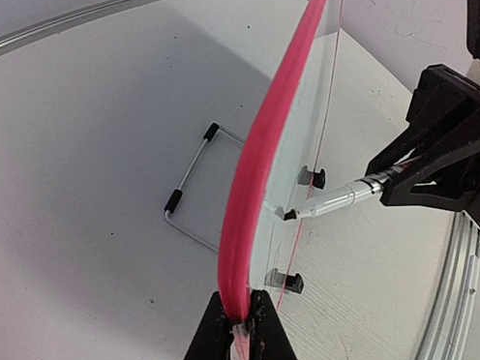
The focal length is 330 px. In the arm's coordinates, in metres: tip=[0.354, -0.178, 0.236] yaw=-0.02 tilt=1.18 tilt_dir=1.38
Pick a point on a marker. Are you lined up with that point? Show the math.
Marker: at (339, 199)
Going straight down, the gripper lands at: (149, 340)
Gap right in the picture ~ 0.045 m
Gap up in the picture ~ 0.047 m
Picture right, in the arm's axes = (cos(yaw), sin(yaw)) = (cos(-0.02), sin(-0.02)) = (1.000, -0.020)
Picture up, in the arm's axes = (-sin(yaw), cos(yaw)) = (0.020, 1.000)
Move = gap right * picture right + gap up * picture up = 0.045 * (1.000, -0.020) + 0.047 * (0.020, 1.000) = (0.046, 0.046) m
Target = tip + move = (0.354, -0.178) + (0.046, 0.046) = (0.400, -0.132) m
Length of the move = sqrt(0.046**2 + 0.046**2) = 0.065 m
Lined up (within 0.02 m)? 0.065 >= 0.02, so no
